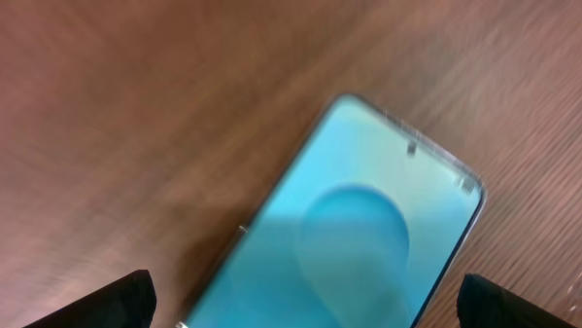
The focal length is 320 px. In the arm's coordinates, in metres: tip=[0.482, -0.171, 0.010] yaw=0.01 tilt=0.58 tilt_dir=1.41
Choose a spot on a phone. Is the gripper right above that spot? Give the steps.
Phone: pixel (326, 280)
Where the gripper would land: (302, 273)
Offset right in the picture ~ 0.009 m
Offset up in the picture ~ -0.003 m
Picture right, in the arm's axes = (cos(yaw), sin(yaw)) = (cos(0.01), sin(0.01)) = (1.000, 0.010)
Picture up, in the arm's axes = (-sin(yaw), cos(yaw)) = (-0.010, 1.000)
Move = offset right * picture right + offset up * picture up = 0.009 * (1.000, 0.010) + (-0.003) * (-0.010, 1.000) = (0.009, -0.003) m
Goal = tip + move = (0.482, -0.171) + (0.009, -0.003) = (0.491, -0.174) m
Distance to move = sqrt(0.009**2 + (-0.003)**2) = 0.009 m
Lined up (within 0.02 m)? 0.009 < 0.02, so yes
